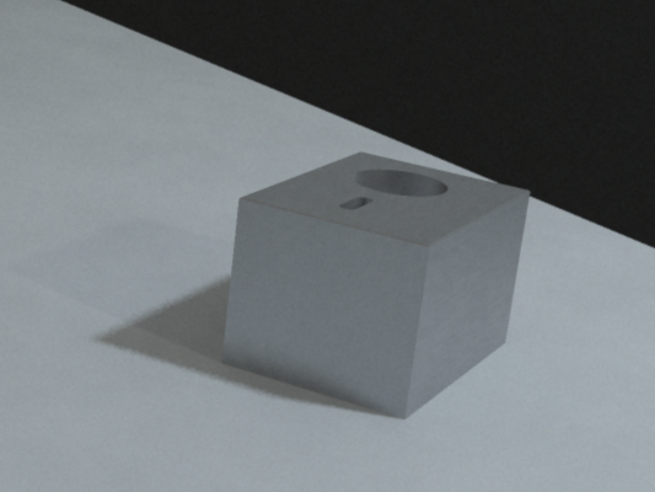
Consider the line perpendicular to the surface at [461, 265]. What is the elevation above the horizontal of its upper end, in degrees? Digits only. 0
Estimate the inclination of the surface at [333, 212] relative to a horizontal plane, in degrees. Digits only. 1
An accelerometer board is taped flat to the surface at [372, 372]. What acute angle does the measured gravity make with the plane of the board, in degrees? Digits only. 0
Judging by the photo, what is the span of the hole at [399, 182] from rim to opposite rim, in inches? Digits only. 1
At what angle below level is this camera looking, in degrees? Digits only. 17
